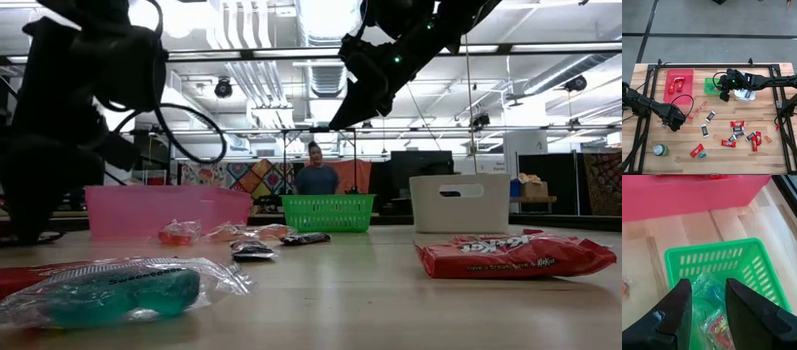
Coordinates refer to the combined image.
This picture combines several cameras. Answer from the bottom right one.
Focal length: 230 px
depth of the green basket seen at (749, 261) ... 11.1 inches
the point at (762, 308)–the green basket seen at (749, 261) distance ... 8.1 inches
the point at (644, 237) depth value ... 11.9 inches
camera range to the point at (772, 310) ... 3.0 inches
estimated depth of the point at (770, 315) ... 2.8 inches
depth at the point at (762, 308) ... 3.0 inches
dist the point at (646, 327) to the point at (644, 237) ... 10.1 inches
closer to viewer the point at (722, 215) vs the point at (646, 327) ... The point at (646, 327)
